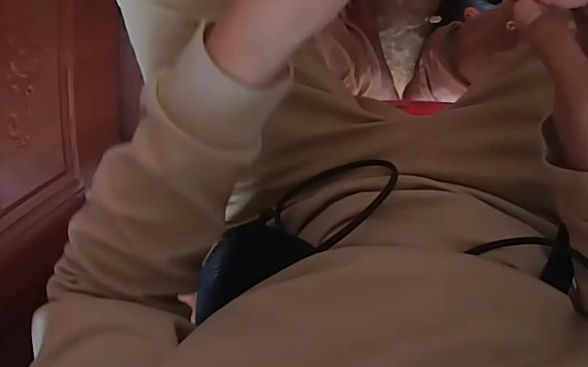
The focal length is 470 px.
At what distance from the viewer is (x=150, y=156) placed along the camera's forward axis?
251 mm

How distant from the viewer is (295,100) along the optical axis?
0.43m

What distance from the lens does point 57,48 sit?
0.66m

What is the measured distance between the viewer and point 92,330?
24.6cm

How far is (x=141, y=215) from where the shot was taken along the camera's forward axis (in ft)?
0.86

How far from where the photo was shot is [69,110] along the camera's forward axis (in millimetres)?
755

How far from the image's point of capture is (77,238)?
28.3 cm

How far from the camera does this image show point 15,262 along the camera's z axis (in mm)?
628

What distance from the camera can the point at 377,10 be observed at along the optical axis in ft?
2.52
